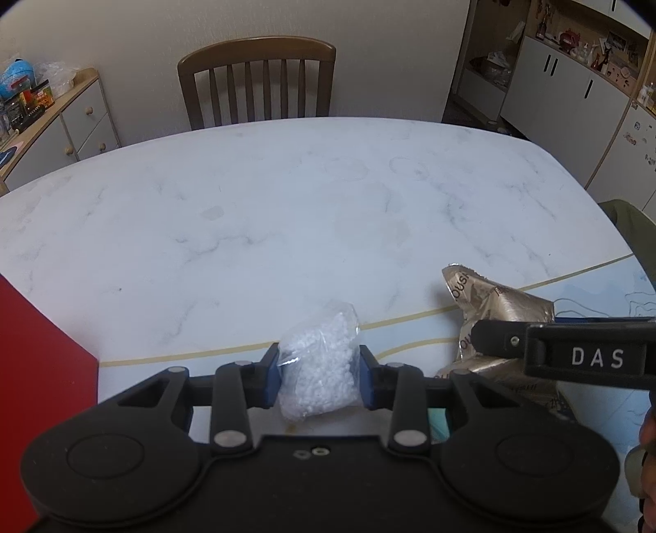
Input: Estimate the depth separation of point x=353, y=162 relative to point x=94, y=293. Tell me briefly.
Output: 4.3 inches, approximately.
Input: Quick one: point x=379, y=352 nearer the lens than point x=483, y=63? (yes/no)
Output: yes
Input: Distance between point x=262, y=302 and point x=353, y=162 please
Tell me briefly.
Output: roughly 7.5 inches
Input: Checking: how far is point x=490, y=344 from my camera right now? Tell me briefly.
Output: The depth is 5.7 inches.
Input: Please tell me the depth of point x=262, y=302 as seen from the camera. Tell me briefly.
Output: 8.1 inches from the camera.
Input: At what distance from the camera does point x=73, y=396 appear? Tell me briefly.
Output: 5.0 inches from the camera.
